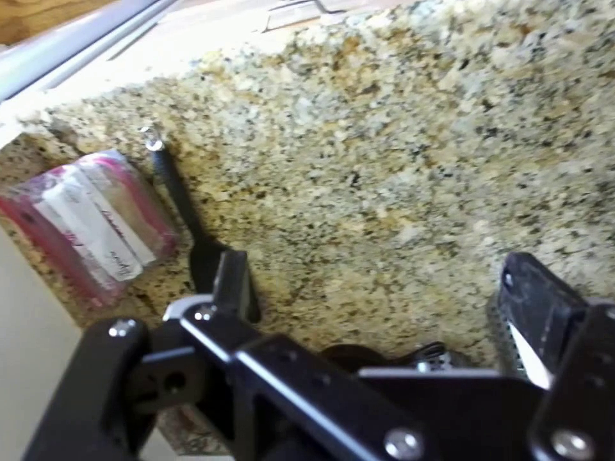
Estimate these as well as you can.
Any granite tabletop in view? (yes/no) Yes
Where in the image can you see a black spatula? It may not be in the frame, in which case answer "null". (189,213)
